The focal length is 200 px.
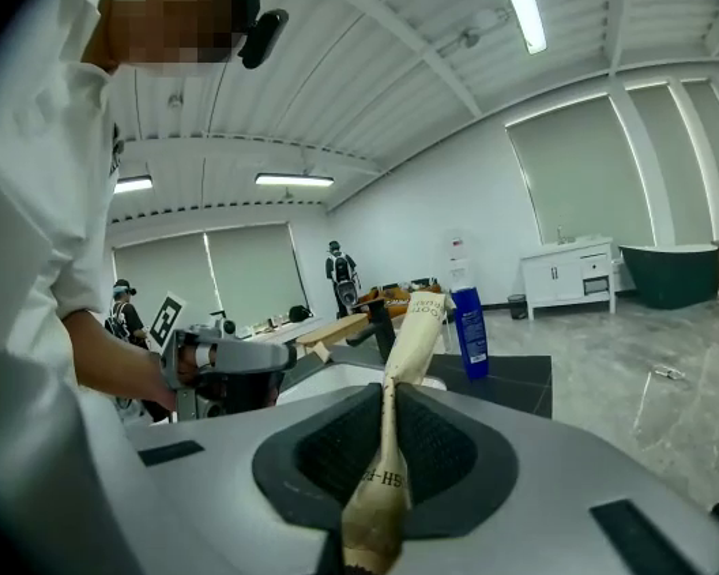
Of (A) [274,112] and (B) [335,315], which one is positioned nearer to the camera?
(A) [274,112]

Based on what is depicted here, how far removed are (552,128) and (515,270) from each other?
2027 mm

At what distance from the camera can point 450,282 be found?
10.468 feet

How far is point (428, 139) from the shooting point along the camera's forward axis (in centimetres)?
255.9

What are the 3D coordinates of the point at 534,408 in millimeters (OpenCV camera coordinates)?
(272, 199, 231)

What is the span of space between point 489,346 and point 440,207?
87.30 inches

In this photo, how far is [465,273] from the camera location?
2.624 metres

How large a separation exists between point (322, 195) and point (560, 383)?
4.899 m

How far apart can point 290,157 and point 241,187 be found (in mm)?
1251

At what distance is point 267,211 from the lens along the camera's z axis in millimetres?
4040

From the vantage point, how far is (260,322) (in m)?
4.065

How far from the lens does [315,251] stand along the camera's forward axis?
15.640ft

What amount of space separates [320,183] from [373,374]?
3.049 m

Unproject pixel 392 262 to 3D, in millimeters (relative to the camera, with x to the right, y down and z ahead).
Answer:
(647, -493, 3943)

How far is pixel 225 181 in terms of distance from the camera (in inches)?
107.05

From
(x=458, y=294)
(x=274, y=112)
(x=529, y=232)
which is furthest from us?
(x=529, y=232)

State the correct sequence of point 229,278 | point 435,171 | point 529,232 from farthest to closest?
point 229,278, point 435,171, point 529,232

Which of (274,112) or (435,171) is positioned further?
(435,171)

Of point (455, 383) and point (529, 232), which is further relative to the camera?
point (529, 232)

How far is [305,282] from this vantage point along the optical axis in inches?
181.55

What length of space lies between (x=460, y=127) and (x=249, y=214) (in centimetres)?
400.0

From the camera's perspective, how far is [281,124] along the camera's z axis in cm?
193.7

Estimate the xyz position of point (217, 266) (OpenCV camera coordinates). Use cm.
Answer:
(-269.4, -38.0, 355.2)
